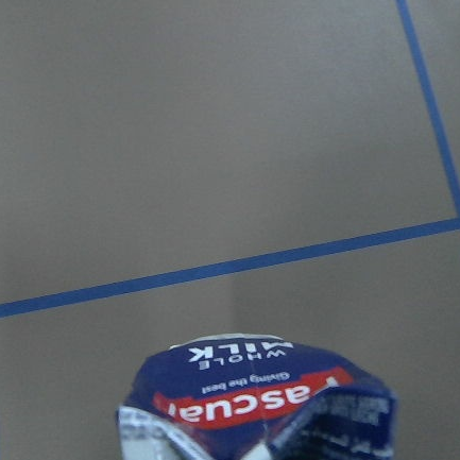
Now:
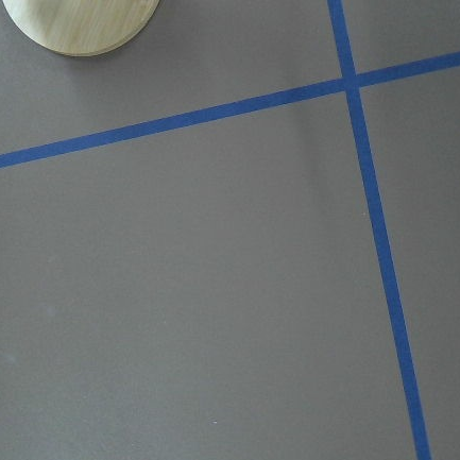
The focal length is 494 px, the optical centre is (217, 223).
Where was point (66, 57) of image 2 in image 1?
out of view
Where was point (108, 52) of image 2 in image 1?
out of view
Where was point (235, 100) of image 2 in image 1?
out of view
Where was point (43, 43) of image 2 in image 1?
out of view
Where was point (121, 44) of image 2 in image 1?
out of view
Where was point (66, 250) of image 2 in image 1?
out of view
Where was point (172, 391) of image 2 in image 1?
out of view
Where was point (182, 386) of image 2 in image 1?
out of view
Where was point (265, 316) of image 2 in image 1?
out of view
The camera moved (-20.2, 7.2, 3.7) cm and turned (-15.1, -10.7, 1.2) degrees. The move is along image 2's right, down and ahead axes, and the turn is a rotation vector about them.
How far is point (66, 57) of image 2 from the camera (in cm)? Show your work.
Same point in image 1: out of view, so can't triangulate
Estimated depth ≈ 37.8 cm
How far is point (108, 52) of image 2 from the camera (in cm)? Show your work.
Same point in image 1: out of view, so can't triangulate
Estimated depth ≈ 37.5 cm
